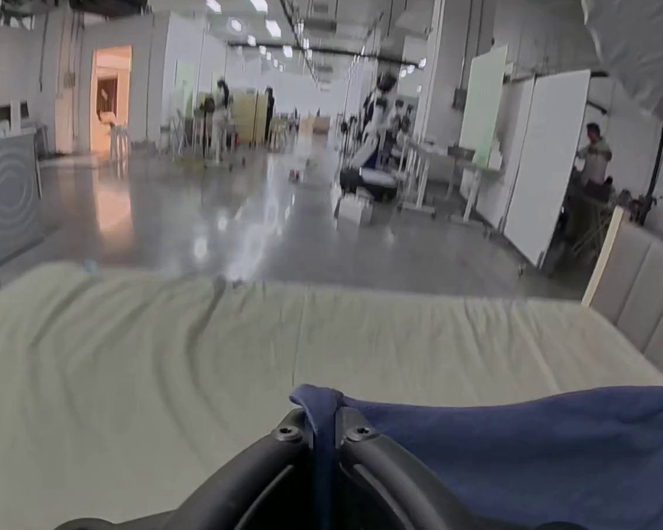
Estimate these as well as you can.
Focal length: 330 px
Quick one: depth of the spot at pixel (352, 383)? 0.62m
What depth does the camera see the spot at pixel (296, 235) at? 2.71m
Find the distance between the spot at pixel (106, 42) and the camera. 4.86m
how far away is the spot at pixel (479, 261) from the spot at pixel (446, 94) 3.78m
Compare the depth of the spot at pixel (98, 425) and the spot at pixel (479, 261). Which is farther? the spot at pixel (479, 261)
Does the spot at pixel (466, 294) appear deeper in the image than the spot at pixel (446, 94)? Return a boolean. false
